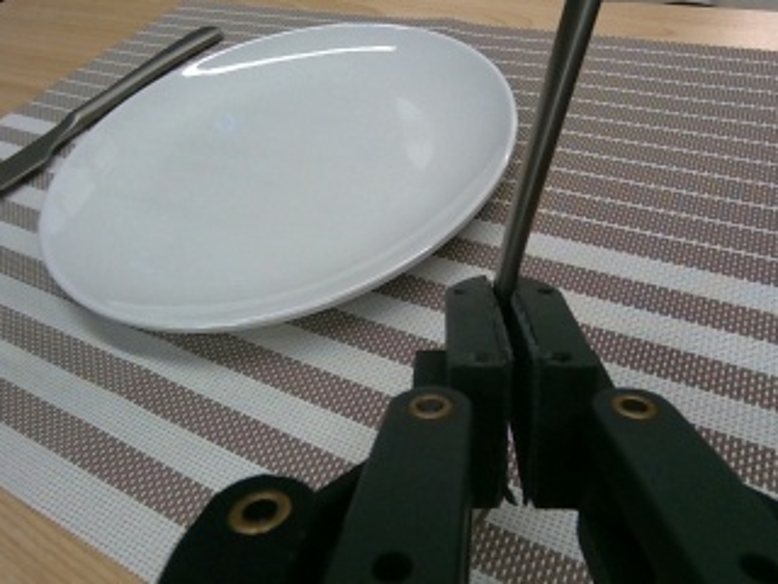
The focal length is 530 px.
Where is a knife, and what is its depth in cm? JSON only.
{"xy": [6, 176], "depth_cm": 25.7}
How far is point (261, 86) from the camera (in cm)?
27.8
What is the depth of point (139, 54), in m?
0.342
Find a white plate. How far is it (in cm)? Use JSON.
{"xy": [285, 173], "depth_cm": 23.2}
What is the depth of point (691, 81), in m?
0.244
